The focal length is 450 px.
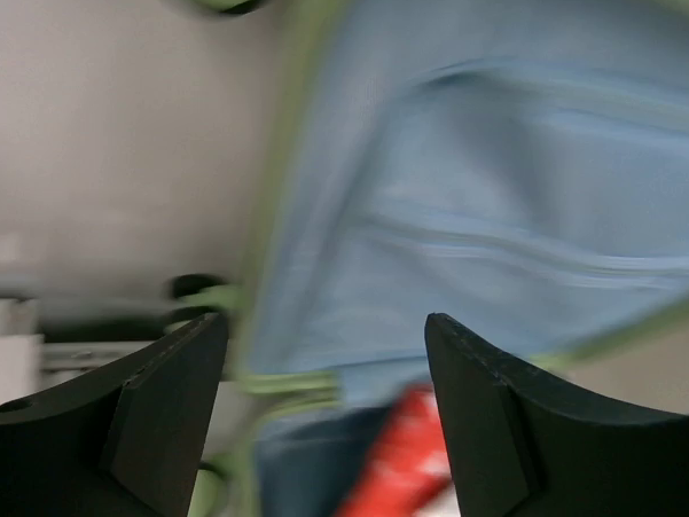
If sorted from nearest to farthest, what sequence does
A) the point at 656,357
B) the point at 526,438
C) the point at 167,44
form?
1. the point at 526,438
2. the point at 167,44
3. the point at 656,357

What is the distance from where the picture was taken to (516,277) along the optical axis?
338 millimetres

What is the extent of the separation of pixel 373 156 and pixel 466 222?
0.086 meters

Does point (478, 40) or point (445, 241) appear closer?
point (478, 40)

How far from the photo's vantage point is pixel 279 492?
409 millimetres

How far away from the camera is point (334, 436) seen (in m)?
0.444

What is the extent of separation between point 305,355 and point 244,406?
13.8 centimetres

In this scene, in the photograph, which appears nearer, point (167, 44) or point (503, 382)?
point (503, 382)

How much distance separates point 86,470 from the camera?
0.067m

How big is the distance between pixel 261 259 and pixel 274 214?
0.042 meters

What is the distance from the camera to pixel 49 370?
44.3cm

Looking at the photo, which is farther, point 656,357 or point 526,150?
point 656,357

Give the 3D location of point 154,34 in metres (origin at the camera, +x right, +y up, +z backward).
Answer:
(-0.104, 0.123, -0.245)

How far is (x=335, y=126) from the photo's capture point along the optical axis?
185 millimetres

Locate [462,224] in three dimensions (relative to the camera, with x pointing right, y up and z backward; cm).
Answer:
(6.9, 2.0, -26.5)

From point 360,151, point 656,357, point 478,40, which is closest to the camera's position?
point 478,40

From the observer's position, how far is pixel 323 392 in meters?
0.428

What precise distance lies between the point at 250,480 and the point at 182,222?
227mm

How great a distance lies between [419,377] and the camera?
46.1 centimetres

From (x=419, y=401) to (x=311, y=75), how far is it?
346 mm

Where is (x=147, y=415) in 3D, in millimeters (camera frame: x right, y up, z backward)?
(-39, -31, -88)

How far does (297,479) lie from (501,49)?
39.9 cm

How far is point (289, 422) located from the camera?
0.419 metres
